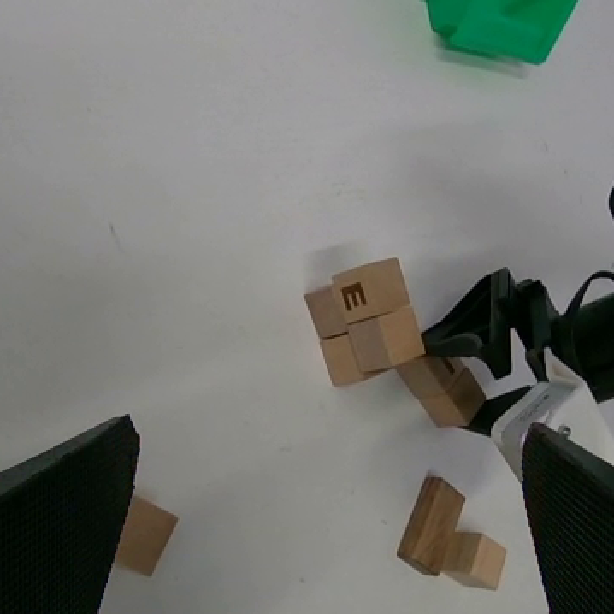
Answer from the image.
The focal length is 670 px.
How long is a straight line from the fingertips to the cube at pixel x=385, y=341, in cm? Use a full sentence. Answer: The Euclidean distance from the gripper fingertips to the cube at pixel x=385, y=341 is 23.4 cm.
lateral delta fingertips to the tan wood block at pixel x=474, y=563
Use cm. Use a full sentence. Answer: The left/right displacement of the tan wood block at pixel x=474, y=563 relative to the tool tip is 8.7 cm to the right.
